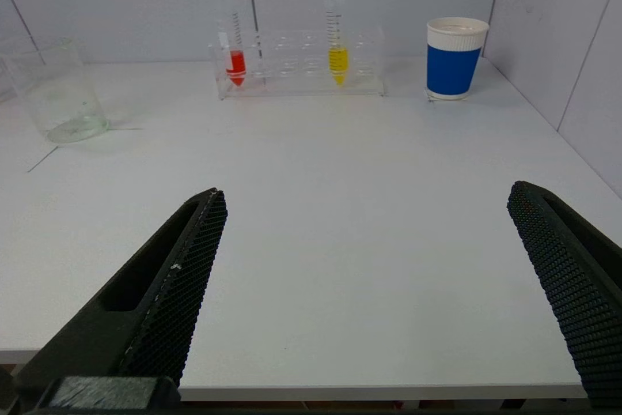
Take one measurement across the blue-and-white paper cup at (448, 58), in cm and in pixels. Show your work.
Actual size ≈ 6.3 cm
Edge pixels: (427, 58), (478, 58)
Size in the image = 478 - 427 = 51 px
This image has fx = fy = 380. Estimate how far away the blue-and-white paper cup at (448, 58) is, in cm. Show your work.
Depth = focal length * actual size / size in the image = 380 * 6.3 / 51 = 46.9 cm
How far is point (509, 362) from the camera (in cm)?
22.3
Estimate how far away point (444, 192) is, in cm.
35.4
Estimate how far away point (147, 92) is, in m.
0.564
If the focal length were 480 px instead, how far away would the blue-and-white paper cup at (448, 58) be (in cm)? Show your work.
Depth = focal length * actual size / size in the image = 480 * 6.3 / 51 = 59.3 cm
